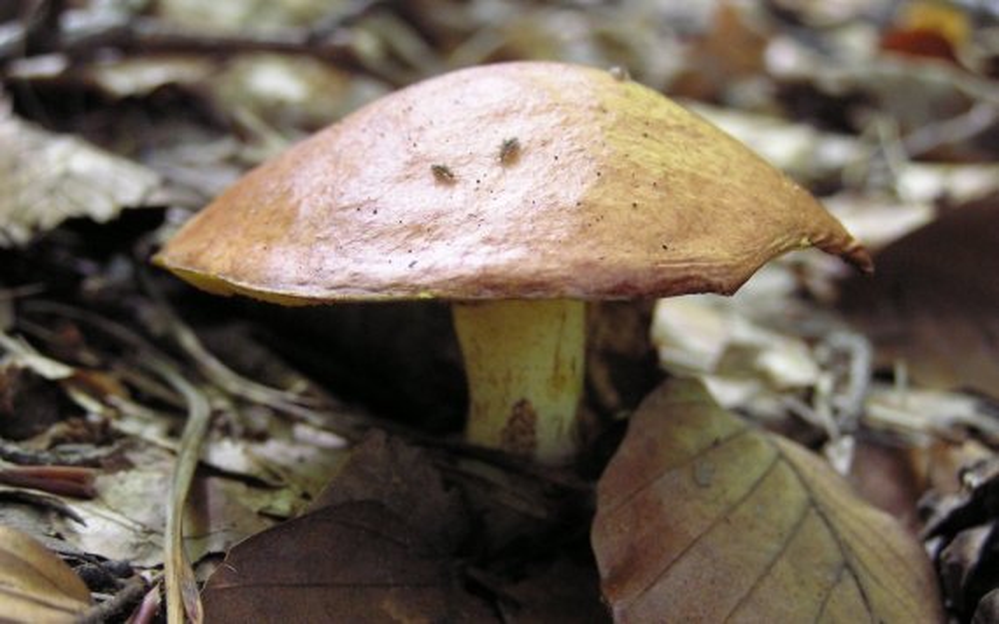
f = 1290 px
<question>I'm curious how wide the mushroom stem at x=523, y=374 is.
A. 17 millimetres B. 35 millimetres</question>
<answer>A</answer>
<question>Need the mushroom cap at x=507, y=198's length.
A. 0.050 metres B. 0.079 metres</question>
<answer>B</answer>
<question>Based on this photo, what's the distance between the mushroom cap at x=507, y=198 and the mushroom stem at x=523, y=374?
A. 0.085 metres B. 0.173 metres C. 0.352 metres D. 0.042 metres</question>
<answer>D</answer>
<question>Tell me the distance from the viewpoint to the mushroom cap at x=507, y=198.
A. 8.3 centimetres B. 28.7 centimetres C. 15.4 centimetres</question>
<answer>C</answer>
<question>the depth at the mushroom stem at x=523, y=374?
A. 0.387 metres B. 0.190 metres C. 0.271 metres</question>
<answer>B</answer>
